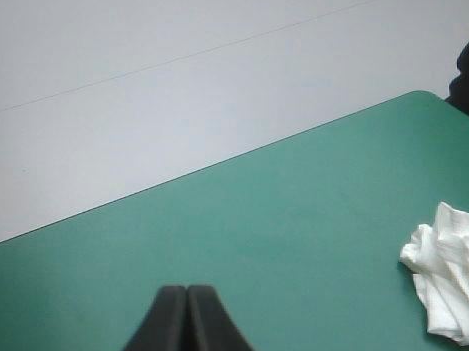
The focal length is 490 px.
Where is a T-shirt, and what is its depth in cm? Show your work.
Position in the image: (464, 285)
Edge pixels: (454, 209), (454, 341)
Apparent size = 341 - 209 = 132 px
Actual size ≈ 17.2 cm
Distance from the camera = focal length * actual size / apparent size = 490 * 17.2 / 132 = 63.8 cm
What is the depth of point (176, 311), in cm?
10.0
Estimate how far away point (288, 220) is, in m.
0.744
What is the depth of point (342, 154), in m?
0.846
